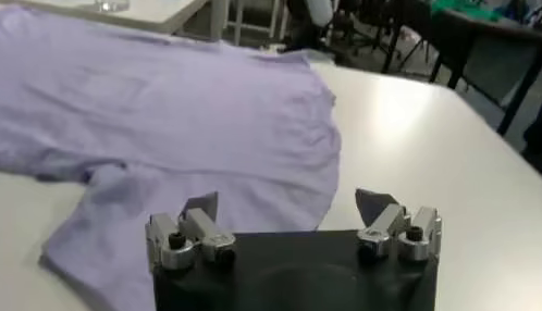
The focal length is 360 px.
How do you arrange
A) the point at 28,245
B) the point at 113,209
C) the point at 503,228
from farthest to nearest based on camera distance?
the point at 503,228 → the point at 113,209 → the point at 28,245

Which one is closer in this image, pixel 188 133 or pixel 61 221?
pixel 61 221

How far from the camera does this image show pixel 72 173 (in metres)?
0.322

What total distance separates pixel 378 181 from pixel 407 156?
0.083 meters

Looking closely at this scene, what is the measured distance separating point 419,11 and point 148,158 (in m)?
2.660

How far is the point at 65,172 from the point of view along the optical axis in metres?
0.321

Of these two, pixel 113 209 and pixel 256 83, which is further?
pixel 256 83

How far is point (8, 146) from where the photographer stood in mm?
337

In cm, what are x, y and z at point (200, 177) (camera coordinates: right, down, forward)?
(-6.5, 2.1, 34.2)

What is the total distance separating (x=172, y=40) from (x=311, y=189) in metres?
0.447

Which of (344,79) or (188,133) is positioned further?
(344,79)

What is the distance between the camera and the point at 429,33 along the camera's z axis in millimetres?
2367

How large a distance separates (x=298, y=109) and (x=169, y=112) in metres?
0.171

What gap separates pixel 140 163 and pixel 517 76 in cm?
253.4

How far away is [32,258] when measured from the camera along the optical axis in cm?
24.9

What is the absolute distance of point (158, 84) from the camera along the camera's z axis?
495 mm

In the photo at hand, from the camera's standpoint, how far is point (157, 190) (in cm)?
31.7

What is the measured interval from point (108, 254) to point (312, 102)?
1.141ft

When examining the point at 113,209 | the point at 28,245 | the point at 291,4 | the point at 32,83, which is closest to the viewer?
the point at 28,245

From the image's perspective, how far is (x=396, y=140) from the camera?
18.38 inches

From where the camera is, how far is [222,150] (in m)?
0.385

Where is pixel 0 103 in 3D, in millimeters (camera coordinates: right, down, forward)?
(-283, -55, 395)

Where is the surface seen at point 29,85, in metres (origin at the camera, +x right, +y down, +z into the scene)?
(-0.281, -0.082, 0.437)
